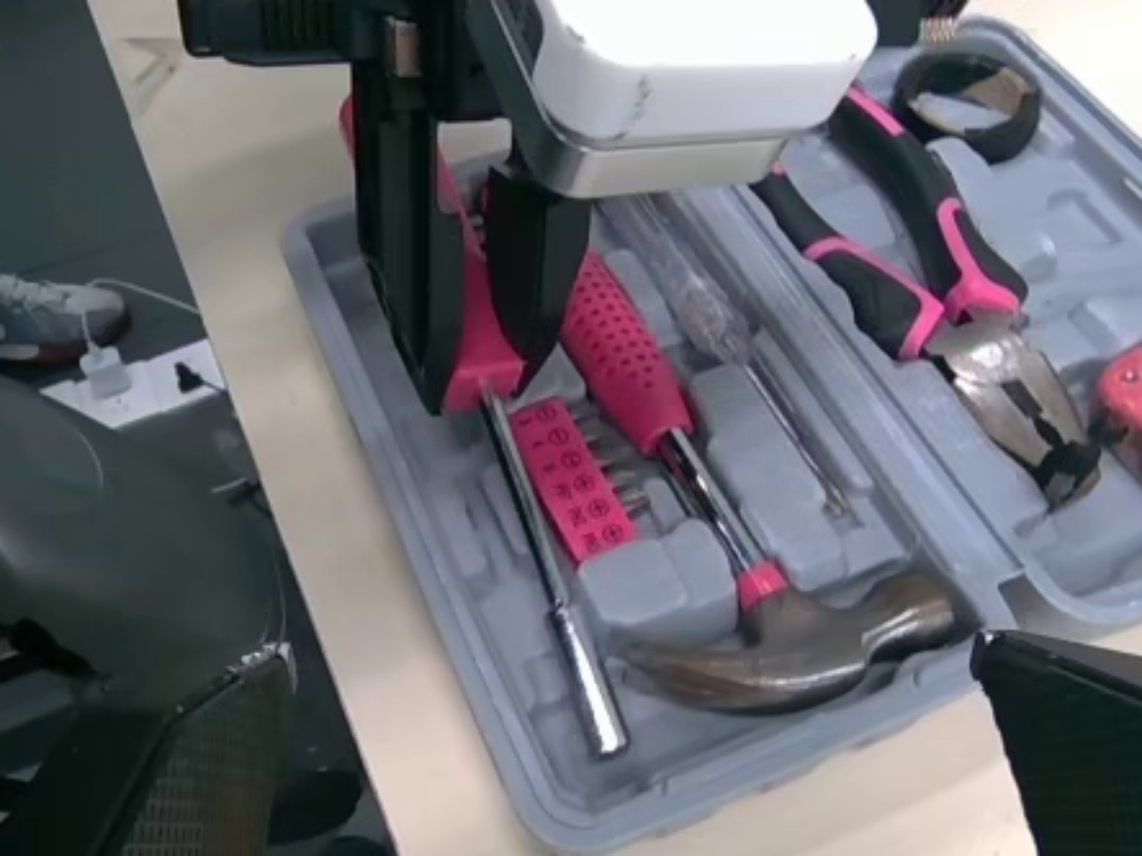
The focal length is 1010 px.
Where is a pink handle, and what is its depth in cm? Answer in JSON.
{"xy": [626, 371], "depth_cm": 26.1}
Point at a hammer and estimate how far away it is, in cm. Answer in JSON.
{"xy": [808, 654], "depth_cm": 22.3}
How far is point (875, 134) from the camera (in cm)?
30.4
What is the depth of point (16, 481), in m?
0.35
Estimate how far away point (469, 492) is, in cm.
25.1
